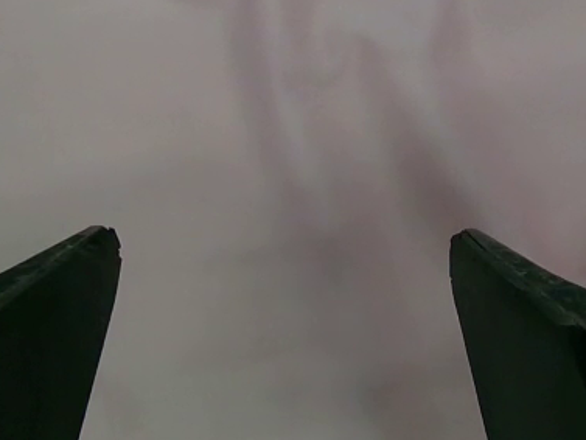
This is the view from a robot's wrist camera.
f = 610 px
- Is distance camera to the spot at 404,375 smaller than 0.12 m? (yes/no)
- No
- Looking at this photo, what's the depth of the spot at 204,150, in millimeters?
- I'd say 239 mm.
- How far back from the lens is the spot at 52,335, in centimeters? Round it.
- Roughly 11 cm.
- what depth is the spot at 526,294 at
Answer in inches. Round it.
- It's roughly 4 in from the lens.
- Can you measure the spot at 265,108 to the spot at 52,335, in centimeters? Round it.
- It comes to 14 cm.
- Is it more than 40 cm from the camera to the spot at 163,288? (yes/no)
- No
